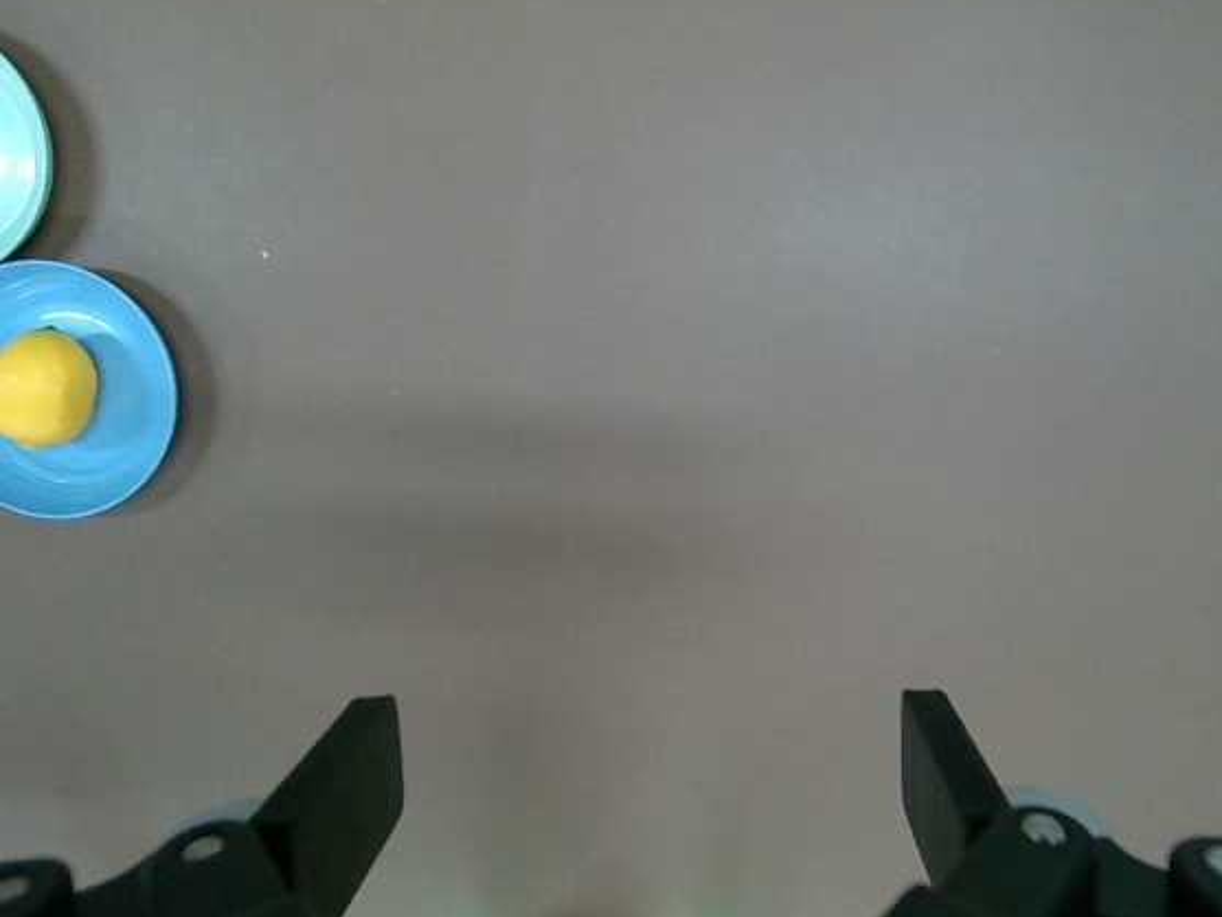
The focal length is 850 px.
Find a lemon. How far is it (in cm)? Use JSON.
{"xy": [44, 387], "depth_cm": 61.3}
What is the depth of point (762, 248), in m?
0.637
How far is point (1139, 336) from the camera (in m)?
0.634
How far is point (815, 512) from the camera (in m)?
0.660
